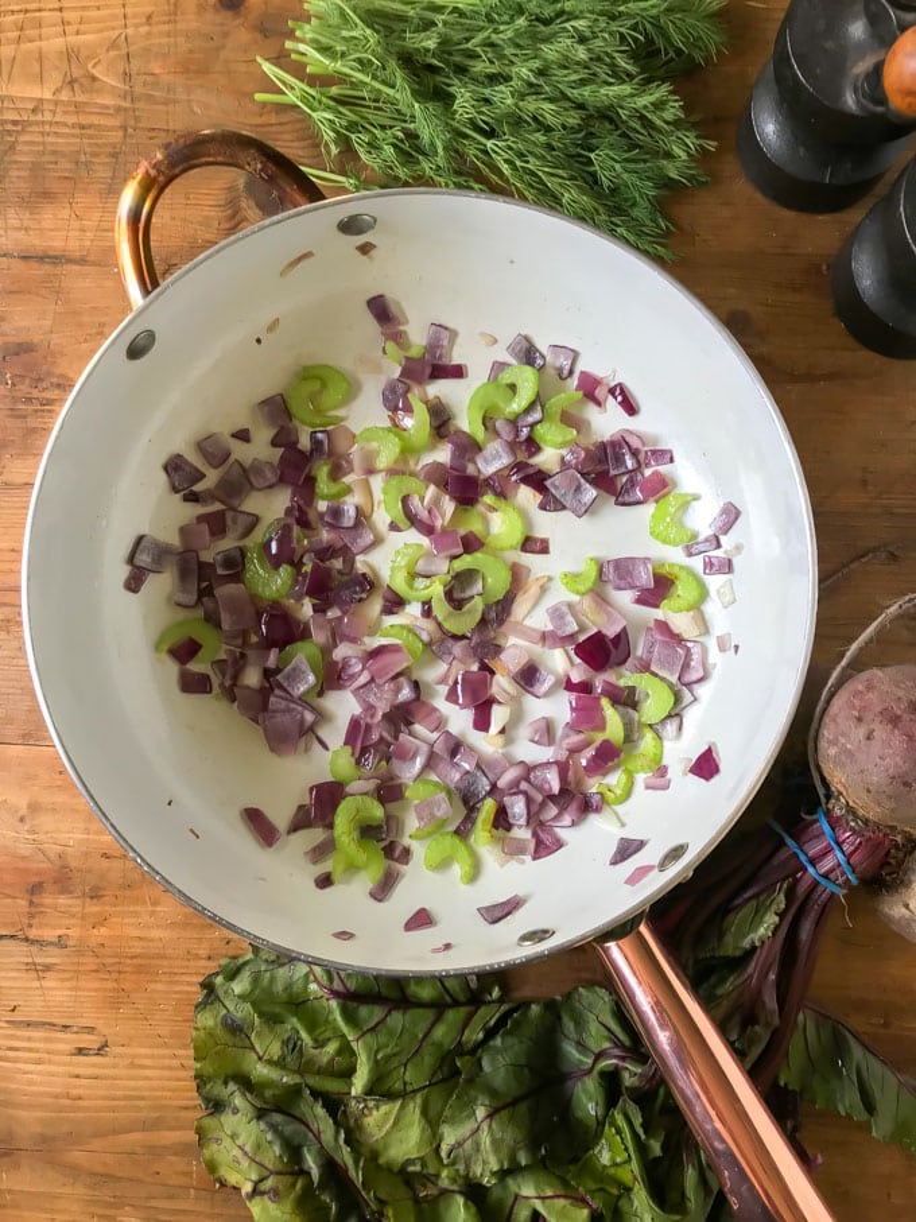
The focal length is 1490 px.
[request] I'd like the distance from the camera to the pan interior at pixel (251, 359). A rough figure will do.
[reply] 58 cm
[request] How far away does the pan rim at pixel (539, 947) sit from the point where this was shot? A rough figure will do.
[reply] 50 cm
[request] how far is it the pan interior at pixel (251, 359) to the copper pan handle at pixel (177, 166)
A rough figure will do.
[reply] 8 cm
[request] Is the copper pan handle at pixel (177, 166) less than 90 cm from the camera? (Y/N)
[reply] Y
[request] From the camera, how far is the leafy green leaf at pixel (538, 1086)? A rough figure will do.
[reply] 55 cm
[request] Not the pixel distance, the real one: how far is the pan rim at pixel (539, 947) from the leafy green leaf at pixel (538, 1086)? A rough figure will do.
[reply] 8 cm
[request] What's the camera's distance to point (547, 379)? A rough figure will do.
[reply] 58 cm
